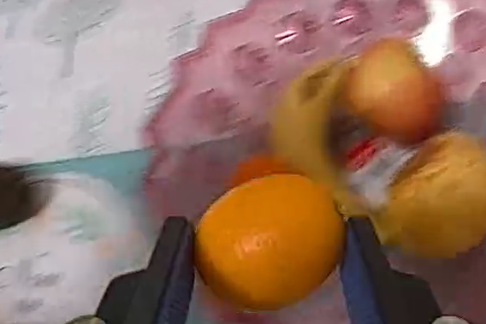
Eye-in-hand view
- Sweeping your gaze up the frame from its lower edge, which would you notice first, the banana or the yellow fruit seen at (445, 191)?
(A) the yellow fruit
(B) the banana
- A
- To drop the yellow fruit seen at (445, 191) out of the shot soonest, which way should the camera pan, right or left?
(A) right
(B) left
- B
- From the camera's view, can you rule out the banana being to the right of the yellow fruit seen at (445, 191)?
(A) no
(B) yes
- B
- Which object has less sideways clearance from the picture's left border, the apple or the banana?
(A) the banana
(B) the apple
- A
- If the apple and the lighter orange seen at (269, 242) were swept rightward together in the camera's view, which of the apple or the lighter orange seen at (269, 242) would be at the back, liable to be bumped from behind?
(A) the lighter orange
(B) the apple
- A
- Which of the yellow fruit seen at (445, 191) or the lighter orange seen at (269, 242) would a ball rolled straight from the camera at constant speed take longer to hit, if aimed at each in turn?
(A) the yellow fruit
(B) the lighter orange
- A
